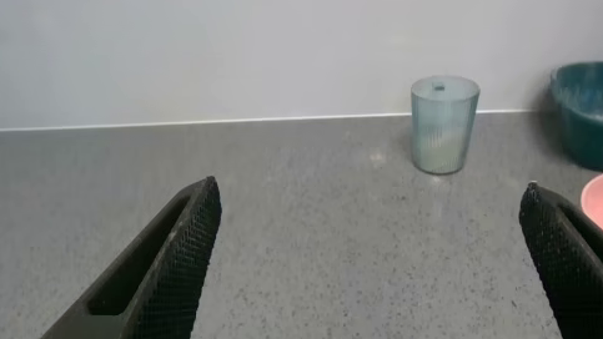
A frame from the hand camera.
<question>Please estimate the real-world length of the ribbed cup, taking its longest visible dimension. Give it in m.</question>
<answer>about 0.130 m</answer>
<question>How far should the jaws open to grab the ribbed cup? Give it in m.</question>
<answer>about 0.071 m</answer>
